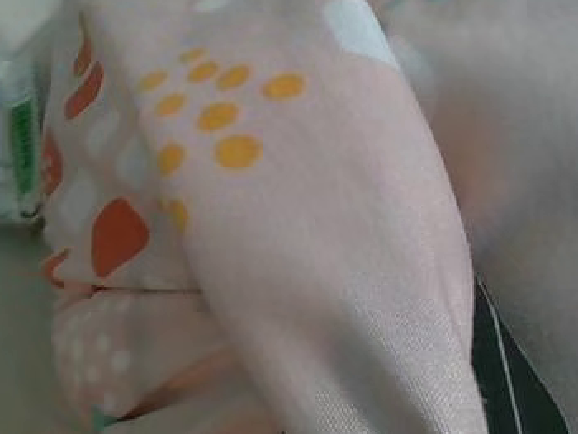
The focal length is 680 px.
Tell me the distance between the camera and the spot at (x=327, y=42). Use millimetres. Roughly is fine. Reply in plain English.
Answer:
The camera is 97 millimetres from the spot at (x=327, y=42).
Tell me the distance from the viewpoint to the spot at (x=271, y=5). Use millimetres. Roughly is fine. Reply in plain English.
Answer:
Approximately 111 millimetres.
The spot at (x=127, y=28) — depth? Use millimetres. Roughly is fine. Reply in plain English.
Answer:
Roughly 137 millimetres from the viewpoint.
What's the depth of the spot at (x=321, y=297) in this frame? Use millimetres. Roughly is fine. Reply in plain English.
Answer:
It's roughly 72 millimetres from the lens.
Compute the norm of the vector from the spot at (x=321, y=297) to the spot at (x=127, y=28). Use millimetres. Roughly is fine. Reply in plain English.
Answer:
roughly 88 millimetres
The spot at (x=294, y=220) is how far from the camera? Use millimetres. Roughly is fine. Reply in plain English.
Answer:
Maybe 79 millimetres.
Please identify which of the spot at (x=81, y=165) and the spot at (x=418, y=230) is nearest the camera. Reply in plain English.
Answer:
The nearer one is the spot at (x=418, y=230).
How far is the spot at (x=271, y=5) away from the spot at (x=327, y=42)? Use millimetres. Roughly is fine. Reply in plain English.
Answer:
About 19 millimetres.
